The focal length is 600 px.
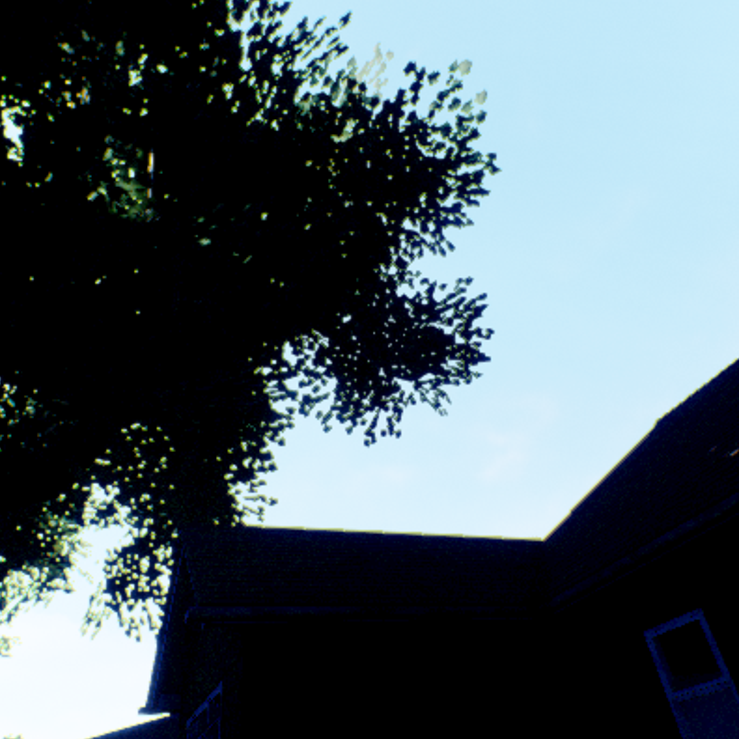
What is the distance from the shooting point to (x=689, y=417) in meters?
12.1

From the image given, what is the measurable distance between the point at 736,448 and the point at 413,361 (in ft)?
29.6

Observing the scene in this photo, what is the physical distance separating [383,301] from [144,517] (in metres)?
13.0

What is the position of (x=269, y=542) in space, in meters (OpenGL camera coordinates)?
(-1.79, -3.08, -10.95)

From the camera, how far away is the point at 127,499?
22.0m

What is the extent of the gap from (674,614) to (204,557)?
22.3 feet

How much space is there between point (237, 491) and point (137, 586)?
14.7 ft

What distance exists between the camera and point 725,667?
706cm

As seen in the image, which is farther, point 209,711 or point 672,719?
point 209,711

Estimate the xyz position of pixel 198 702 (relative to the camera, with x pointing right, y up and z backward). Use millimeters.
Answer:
(-2808, -5463, -10196)

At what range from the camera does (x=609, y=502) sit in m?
11.6

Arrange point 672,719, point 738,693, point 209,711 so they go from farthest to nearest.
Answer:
point 209,711, point 672,719, point 738,693

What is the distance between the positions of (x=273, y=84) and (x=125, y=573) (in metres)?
17.0

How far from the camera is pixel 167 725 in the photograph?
87.9ft

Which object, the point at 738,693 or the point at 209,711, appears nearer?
the point at 738,693

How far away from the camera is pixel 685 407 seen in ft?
43.3

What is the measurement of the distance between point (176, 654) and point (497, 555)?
6.52 m

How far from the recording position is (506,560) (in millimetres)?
12001

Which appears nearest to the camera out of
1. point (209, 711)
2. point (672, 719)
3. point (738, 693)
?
point (738, 693)

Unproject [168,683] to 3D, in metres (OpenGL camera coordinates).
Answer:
(-3.84, -6.00, -11.87)

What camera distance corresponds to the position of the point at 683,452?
10.2m

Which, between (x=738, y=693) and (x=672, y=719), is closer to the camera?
(x=738, y=693)

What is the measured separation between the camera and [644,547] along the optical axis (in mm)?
7795
